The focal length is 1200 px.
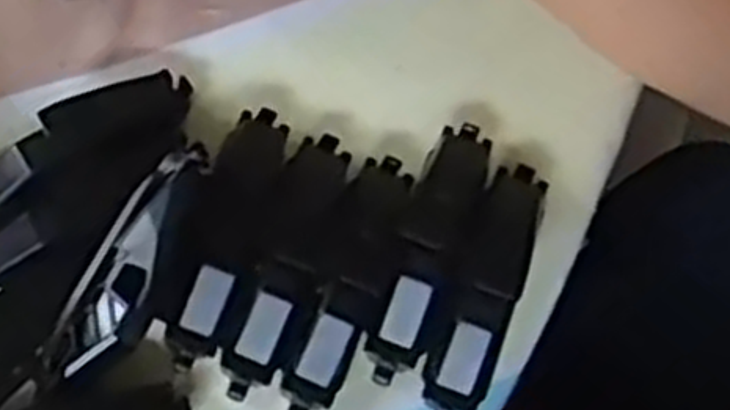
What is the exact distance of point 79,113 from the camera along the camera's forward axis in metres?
0.350

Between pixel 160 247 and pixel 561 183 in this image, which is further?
pixel 561 183

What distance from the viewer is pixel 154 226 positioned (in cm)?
33.1

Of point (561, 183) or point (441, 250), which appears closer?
point (441, 250)

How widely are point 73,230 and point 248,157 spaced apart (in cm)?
5.7

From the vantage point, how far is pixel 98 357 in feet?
1.082

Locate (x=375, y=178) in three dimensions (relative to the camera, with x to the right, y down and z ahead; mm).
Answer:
(3, -8, 363)

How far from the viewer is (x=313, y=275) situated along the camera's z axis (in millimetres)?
339

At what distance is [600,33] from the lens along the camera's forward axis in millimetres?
384

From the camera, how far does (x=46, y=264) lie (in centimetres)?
34.0

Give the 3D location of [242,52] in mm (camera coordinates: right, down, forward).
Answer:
(-39, -49, 380)

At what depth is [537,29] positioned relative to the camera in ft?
1.260

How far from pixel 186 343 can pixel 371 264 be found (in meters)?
0.057

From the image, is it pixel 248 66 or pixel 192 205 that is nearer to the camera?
pixel 192 205

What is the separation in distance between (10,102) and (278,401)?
12.5 cm

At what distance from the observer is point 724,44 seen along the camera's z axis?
1.230ft

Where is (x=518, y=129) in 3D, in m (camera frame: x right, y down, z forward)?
(0.048, -0.024, 0.384)

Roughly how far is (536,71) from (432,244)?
75 millimetres

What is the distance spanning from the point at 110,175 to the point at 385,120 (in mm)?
89

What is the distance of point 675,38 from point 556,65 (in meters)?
0.037

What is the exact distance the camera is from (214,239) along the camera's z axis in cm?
33.8
